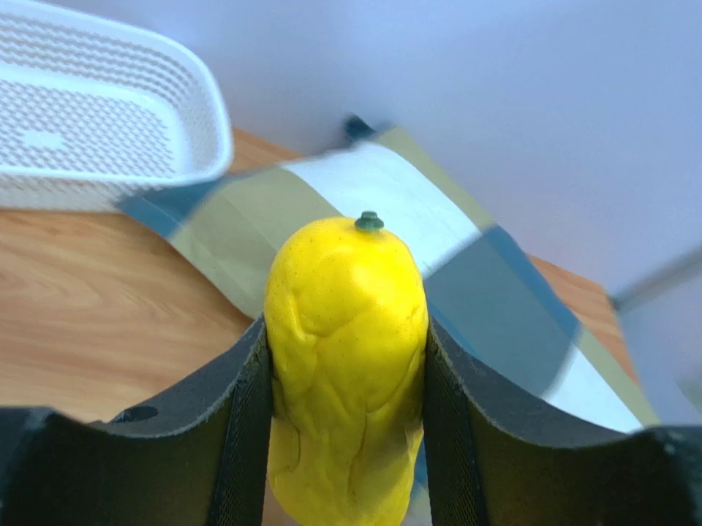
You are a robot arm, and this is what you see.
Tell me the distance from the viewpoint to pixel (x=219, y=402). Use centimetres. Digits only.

8.2

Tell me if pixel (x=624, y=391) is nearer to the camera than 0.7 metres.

Yes

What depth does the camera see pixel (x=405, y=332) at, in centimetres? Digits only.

11.7

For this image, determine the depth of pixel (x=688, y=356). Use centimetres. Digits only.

80.7

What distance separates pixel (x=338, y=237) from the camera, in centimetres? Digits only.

12.2

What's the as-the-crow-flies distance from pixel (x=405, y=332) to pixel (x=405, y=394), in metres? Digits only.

0.018

